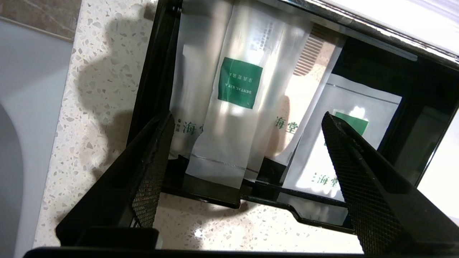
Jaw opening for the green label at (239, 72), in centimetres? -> It measures about 2.7 centimetres.
